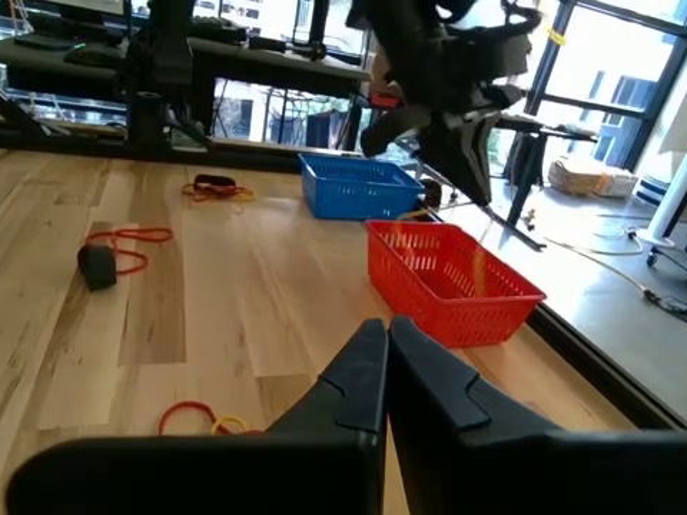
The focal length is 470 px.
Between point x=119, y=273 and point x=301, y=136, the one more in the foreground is point x=119, y=273.
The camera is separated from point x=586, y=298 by 254 cm.
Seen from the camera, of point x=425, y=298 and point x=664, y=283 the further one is point x=664, y=283.
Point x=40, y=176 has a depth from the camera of 56 cm.
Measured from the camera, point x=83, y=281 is 38 cm away.
